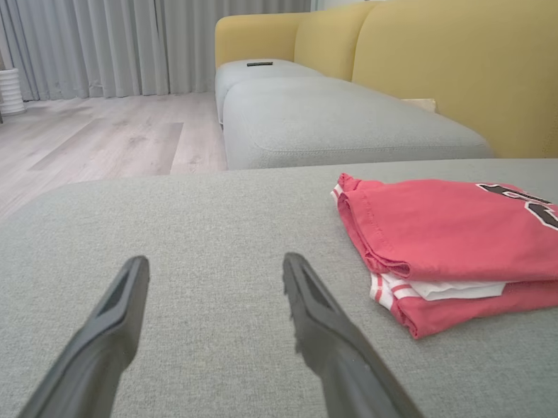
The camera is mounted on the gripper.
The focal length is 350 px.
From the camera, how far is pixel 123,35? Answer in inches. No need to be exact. 132 in.
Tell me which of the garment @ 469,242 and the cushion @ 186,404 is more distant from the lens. The garment.
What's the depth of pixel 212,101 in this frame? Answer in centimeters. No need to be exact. 323 cm.
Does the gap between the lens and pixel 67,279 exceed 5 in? Yes.
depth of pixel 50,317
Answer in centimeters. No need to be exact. 24 cm.
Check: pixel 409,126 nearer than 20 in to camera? No.
